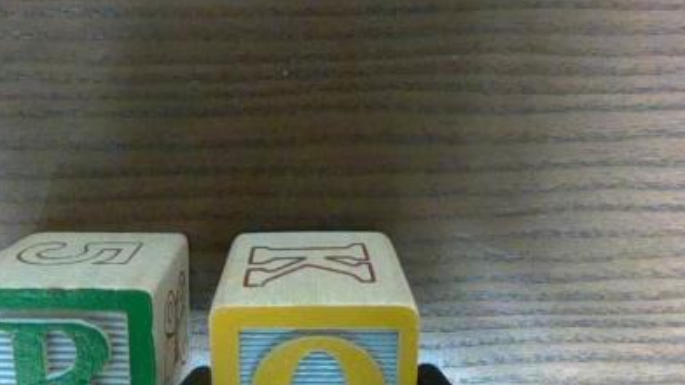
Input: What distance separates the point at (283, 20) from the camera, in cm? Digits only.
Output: 10.1
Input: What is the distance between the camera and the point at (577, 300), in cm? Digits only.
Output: 11.8
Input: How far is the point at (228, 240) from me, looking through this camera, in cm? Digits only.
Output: 10.8
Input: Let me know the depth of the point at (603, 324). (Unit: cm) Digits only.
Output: 11.9
